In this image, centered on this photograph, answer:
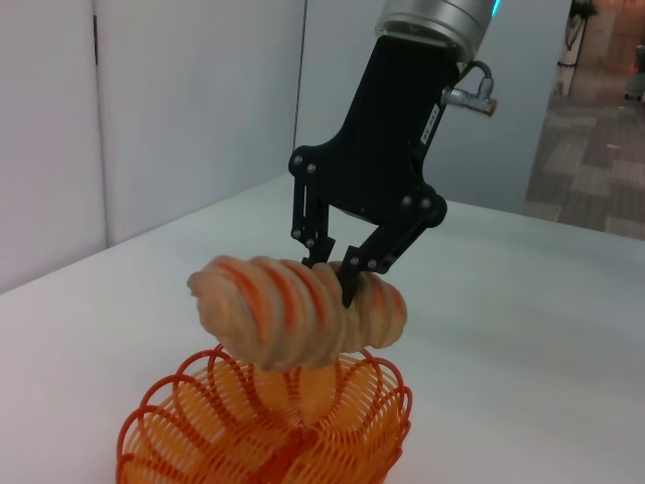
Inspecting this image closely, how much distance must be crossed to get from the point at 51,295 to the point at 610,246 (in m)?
0.607

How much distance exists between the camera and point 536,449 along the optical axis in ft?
1.241

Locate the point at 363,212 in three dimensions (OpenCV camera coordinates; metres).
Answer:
(0.021, -0.014, 0.270)

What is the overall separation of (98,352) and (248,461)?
0.164 meters

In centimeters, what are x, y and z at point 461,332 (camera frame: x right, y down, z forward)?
(12.0, 7.2, 50.8)

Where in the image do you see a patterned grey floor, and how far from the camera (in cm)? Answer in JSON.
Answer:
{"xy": [595, 151], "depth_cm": 354.3}

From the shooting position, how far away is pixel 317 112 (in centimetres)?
91.1

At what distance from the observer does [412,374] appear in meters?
0.443

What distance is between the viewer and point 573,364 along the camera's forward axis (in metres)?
0.475

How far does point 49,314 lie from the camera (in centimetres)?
48.3

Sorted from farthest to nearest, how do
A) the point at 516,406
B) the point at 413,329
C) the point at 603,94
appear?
the point at 603,94, the point at 413,329, the point at 516,406

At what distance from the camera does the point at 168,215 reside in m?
0.675

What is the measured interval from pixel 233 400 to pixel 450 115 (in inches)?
24.76

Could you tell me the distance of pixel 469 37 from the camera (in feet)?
0.841

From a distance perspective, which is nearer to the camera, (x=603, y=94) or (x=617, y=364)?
(x=617, y=364)

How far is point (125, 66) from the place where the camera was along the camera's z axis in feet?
1.843

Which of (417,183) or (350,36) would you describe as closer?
(417,183)

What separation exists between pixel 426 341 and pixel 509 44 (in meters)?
0.508
